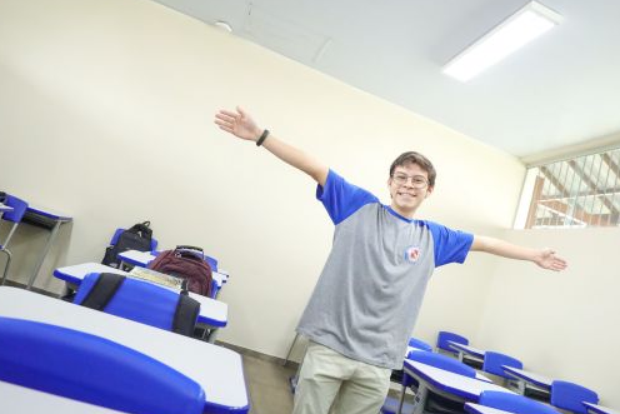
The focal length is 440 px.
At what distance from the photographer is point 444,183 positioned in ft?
18.8

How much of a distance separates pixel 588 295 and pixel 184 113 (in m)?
4.74

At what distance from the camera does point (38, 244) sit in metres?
4.77

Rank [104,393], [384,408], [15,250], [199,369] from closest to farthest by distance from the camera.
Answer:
[104,393]
[199,369]
[384,408]
[15,250]

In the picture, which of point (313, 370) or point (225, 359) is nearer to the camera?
point (225, 359)

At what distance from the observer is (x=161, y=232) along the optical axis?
4997 millimetres

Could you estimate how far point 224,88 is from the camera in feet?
17.0

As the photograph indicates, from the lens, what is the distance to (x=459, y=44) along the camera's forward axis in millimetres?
3978

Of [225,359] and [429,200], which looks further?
[429,200]

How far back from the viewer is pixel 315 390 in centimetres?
168

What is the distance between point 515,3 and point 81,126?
4375mm

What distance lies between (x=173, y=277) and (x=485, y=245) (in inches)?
64.8

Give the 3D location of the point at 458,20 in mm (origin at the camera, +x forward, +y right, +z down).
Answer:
(3668, 1276, -1596)

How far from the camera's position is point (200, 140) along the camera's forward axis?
5126 millimetres

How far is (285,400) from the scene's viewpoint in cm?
371

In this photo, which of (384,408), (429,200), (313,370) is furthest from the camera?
(429,200)

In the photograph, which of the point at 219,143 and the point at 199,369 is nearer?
the point at 199,369

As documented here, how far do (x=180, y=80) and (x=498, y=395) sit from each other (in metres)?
4.51

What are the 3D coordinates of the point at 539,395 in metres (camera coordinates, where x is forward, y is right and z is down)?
(3.82, 2.05, 1.68)

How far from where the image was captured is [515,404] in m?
2.04

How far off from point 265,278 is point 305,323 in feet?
11.1

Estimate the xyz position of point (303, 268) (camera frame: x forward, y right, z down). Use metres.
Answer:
(5.24, -0.06, 0.72)

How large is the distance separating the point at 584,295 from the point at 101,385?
4819 mm
